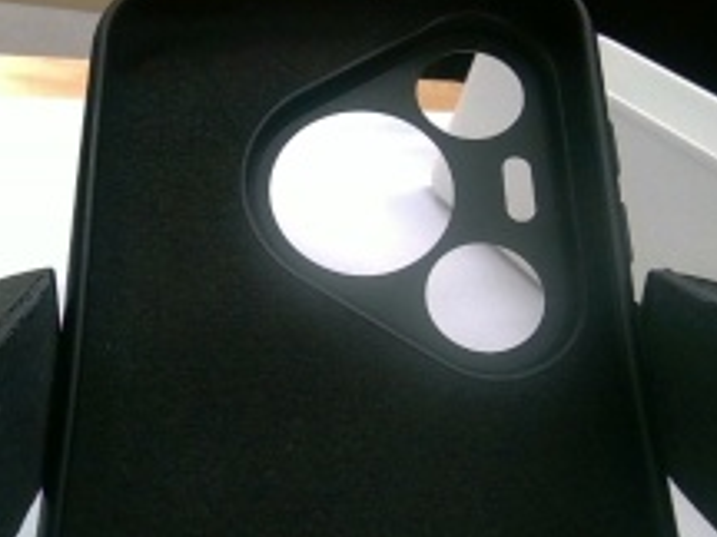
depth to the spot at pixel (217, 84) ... 4.0 inches
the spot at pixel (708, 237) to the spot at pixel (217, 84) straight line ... 9.6 inches
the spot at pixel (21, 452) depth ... 2.9 inches
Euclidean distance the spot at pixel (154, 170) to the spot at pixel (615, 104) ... 10.4 inches
